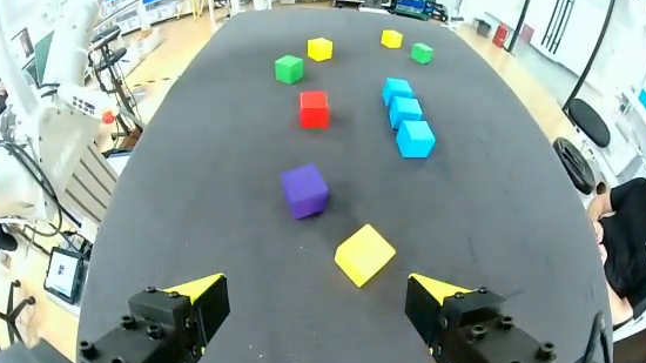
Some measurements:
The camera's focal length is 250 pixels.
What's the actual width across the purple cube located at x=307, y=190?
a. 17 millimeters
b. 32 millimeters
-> b
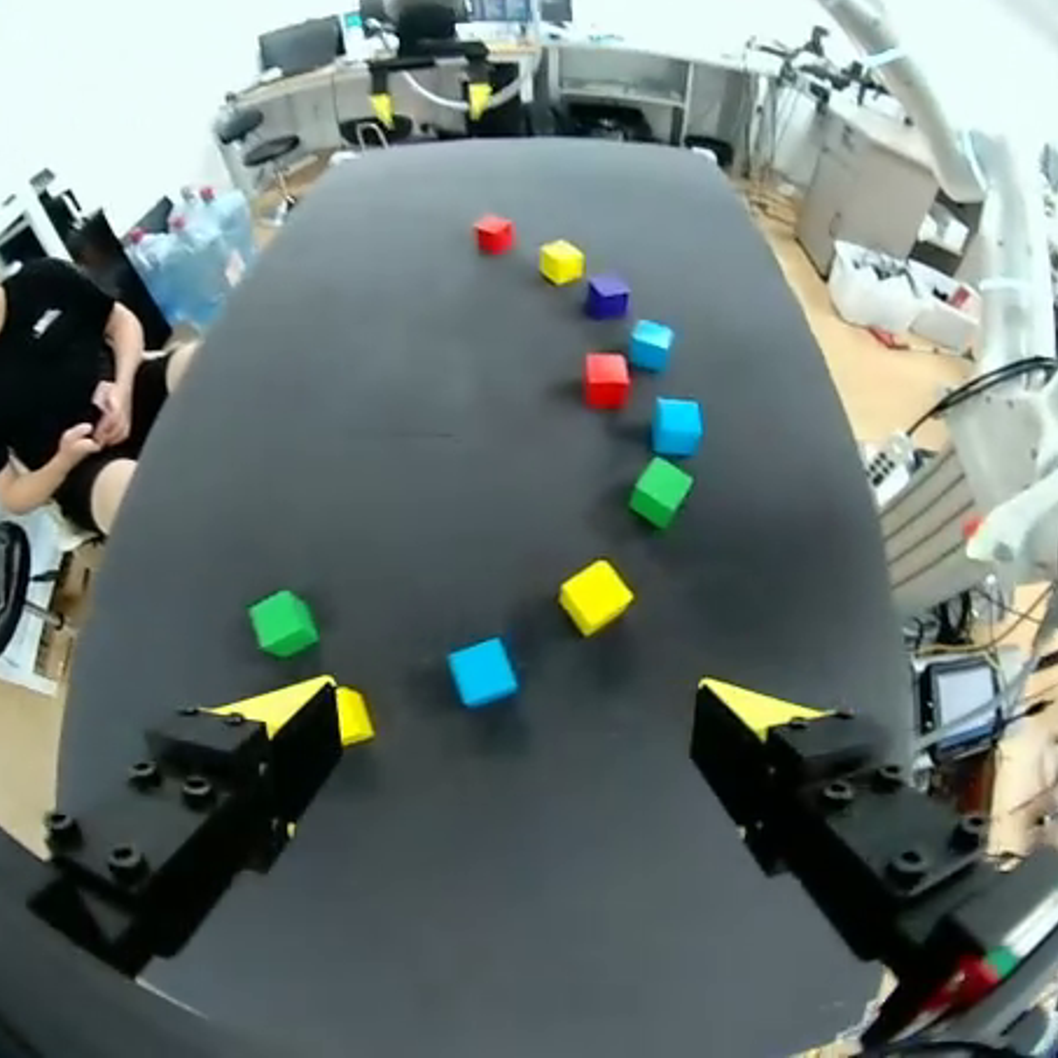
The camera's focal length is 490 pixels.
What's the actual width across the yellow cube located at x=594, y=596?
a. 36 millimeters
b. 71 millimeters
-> a
